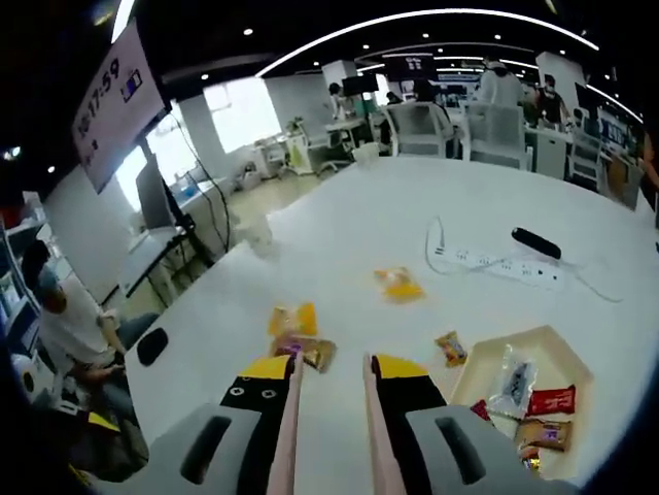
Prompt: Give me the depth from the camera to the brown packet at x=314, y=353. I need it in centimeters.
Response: 25.4 cm

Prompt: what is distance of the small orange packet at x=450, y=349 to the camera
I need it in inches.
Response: 8.5 in

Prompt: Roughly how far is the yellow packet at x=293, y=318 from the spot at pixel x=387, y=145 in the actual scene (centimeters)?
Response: 417.3 cm

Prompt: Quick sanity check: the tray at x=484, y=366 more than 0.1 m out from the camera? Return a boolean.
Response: True

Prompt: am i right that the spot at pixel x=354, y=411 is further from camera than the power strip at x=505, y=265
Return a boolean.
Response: False

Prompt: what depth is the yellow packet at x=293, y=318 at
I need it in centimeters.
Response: 30.4 cm

